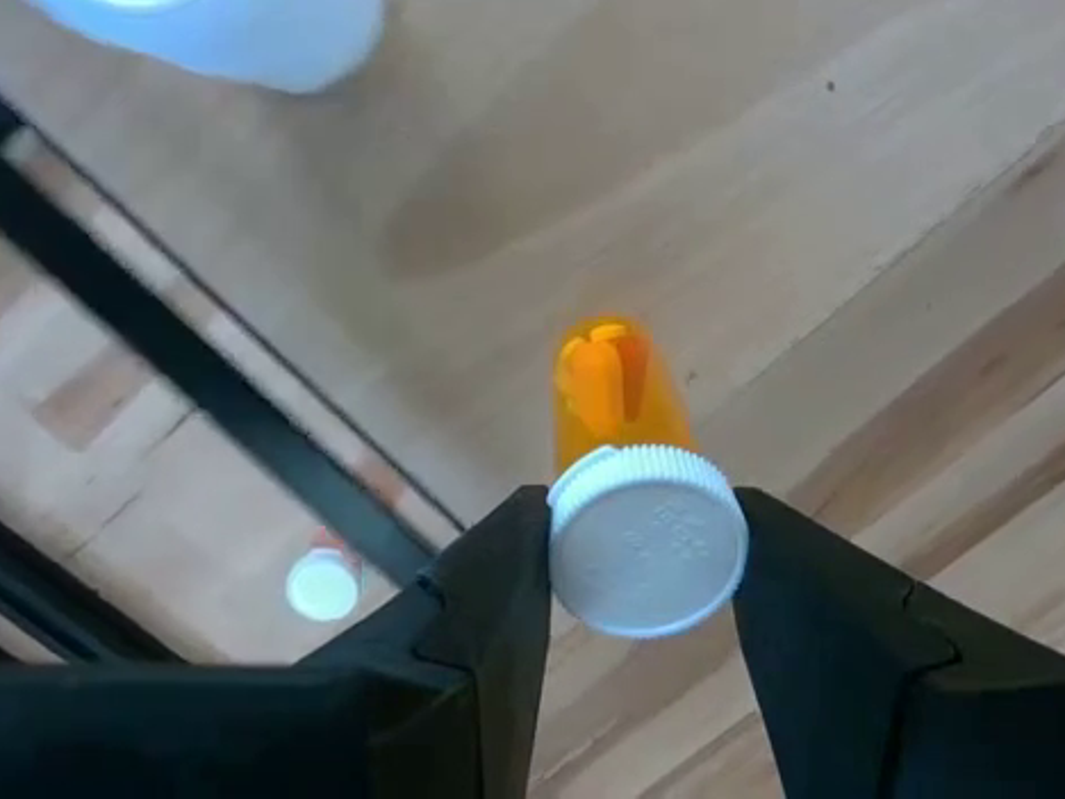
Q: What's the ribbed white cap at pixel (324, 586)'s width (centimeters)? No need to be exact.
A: roughly 3 cm
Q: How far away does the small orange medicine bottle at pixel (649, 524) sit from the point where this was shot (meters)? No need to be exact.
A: roughly 0.10 m
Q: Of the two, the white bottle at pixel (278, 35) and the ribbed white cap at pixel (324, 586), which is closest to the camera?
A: the white bottle
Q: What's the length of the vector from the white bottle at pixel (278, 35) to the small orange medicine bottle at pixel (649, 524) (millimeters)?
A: roughly 86 mm
